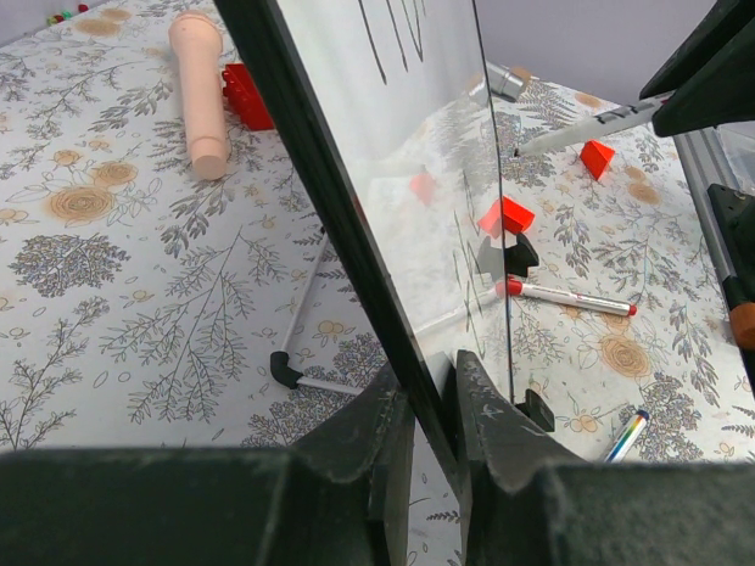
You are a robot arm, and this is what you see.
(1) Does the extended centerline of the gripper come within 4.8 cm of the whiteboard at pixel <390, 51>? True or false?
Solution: false
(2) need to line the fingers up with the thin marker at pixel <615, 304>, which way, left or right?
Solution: right
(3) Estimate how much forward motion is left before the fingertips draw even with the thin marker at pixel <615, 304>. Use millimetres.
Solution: around 189 mm
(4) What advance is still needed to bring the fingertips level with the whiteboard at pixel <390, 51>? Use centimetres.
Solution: around 2.9 cm
